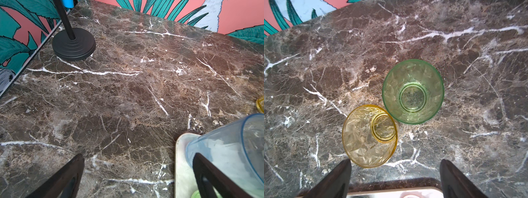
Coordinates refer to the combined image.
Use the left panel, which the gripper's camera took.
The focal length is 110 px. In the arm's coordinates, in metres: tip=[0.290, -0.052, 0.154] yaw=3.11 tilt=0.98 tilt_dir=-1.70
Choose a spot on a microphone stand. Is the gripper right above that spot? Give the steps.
Microphone stand: pixel (74, 45)
Going straight down, the gripper lands at: (125, 161)
Offset right in the picture ~ -0.153 m
Offset up in the picture ~ 0.259 m
Picture right, in the arm's axes = (cos(yaw), sin(yaw)) = (cos(3.11), sin(3.11)) = (-1.000, 0.032)
Picture up, in the arm's axes = (-sin(yaw), cos(yaw)) = (-0.032, -1.000)
Move = offset right * picture right + offset up * picture up = -0.153 * (-1.000, 0.032) + 0.259 * (-0.032, -1.000) = (0.145, -0.264) m
Goal = tip + move = (0.290, -0.052) + (0.145, -0.264) = (0.435, -0.316) m
Length of the move = sqrt(0.145**2 + (-0.264)**2) = 0.301 m
Lined up (within 0.02 m)? 0.301 >= 0.02, so no
